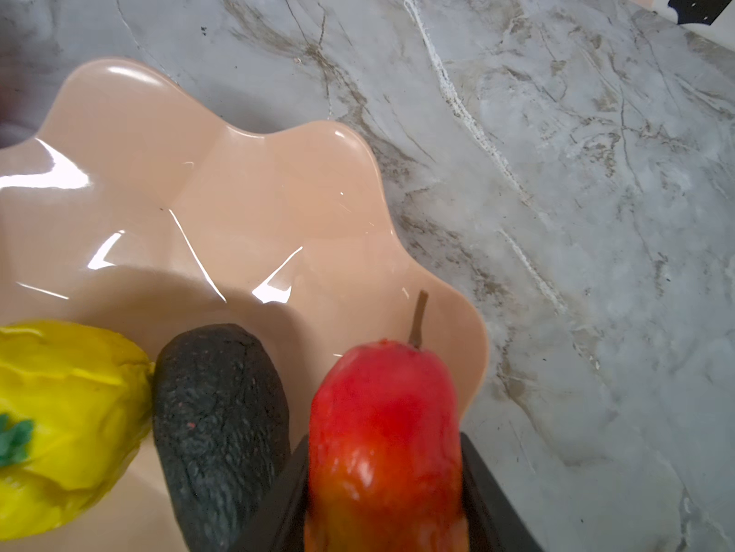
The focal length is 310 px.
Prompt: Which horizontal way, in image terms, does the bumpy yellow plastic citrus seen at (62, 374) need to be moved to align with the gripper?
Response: Right

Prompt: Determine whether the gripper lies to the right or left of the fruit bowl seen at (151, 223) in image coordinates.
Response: Right

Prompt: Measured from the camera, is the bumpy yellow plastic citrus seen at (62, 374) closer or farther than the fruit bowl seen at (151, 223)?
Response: Closer

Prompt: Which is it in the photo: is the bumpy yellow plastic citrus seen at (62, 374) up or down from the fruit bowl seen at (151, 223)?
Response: Down

